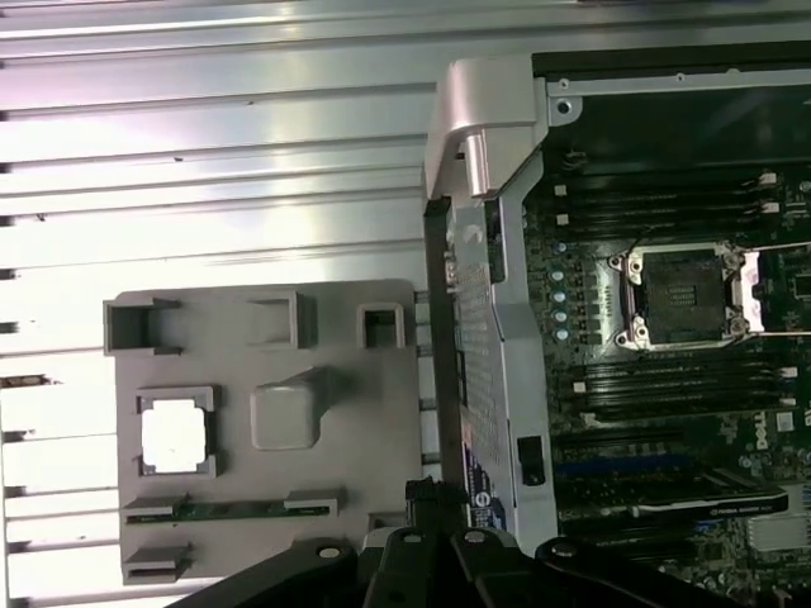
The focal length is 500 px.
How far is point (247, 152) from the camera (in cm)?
37.5
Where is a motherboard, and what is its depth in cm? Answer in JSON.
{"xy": [672, 278], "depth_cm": 35.6}
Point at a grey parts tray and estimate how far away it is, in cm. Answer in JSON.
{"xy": [274, 395], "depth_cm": 22.4}
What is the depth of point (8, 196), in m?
0.370
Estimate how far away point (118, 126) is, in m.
0.373
